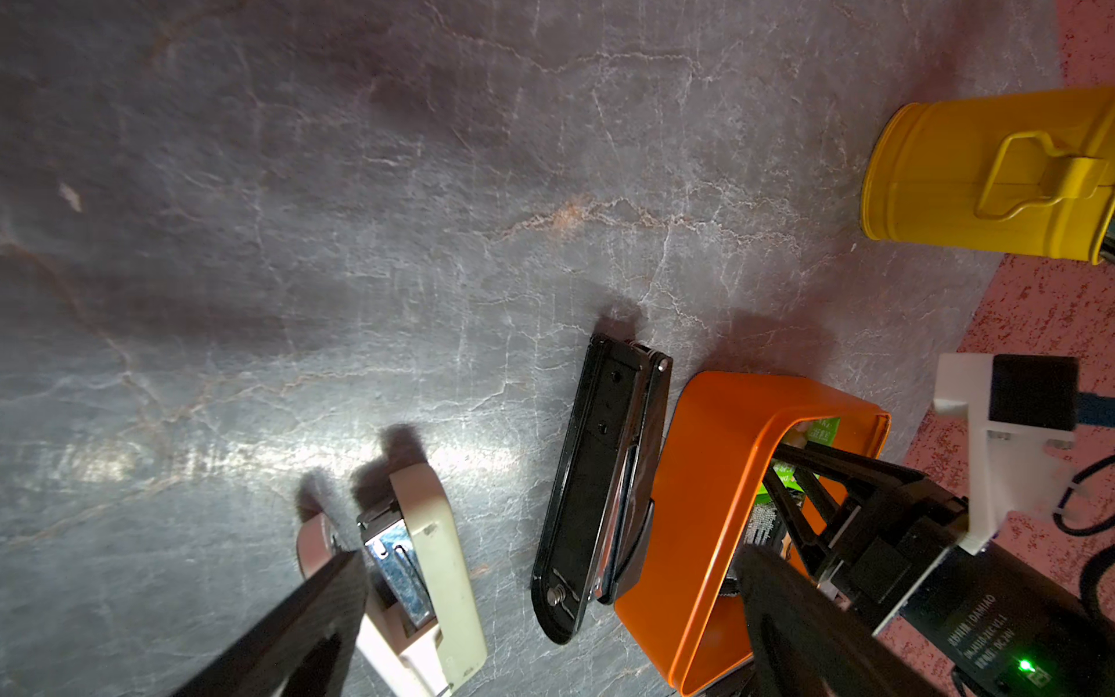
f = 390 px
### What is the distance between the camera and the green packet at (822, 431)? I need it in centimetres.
approx. 30.1 cm

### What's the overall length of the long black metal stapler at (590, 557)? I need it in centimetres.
approx. 14.1 cm

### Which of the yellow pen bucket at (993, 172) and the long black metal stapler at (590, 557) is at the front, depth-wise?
the long black metal stapler

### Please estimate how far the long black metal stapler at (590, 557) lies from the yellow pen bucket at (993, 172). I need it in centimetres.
approx. 30.8 cm

